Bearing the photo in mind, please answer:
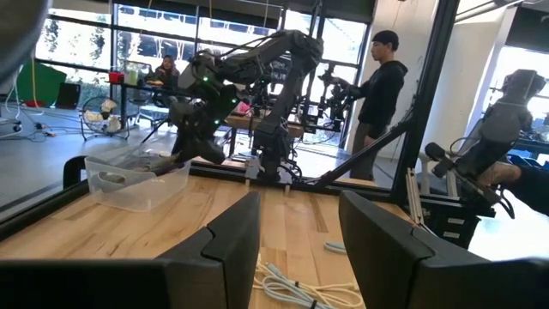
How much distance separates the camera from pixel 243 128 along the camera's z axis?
6.451 ft

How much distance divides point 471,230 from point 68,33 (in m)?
4.79

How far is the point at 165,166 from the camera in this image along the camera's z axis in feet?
1.93

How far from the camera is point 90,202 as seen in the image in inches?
20.53

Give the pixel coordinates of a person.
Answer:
(383,86)

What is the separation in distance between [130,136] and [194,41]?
1.55 m

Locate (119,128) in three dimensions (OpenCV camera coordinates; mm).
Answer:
(-2037, -376, 3595)

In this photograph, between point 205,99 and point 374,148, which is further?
point 374,148

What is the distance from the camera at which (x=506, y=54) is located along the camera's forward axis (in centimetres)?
357.4

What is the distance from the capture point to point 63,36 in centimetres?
367.6

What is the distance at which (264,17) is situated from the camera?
3768 mm

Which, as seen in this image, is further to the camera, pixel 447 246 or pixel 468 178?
pixel 468 178

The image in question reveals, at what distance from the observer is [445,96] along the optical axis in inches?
142.61

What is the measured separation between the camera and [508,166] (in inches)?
27.62

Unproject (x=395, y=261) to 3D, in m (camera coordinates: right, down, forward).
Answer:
(0.028, 0.025, 0.066)

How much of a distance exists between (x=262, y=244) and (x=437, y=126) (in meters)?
3.91

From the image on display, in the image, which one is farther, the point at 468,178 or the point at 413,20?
the point at 413,20

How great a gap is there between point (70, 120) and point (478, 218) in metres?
4.47
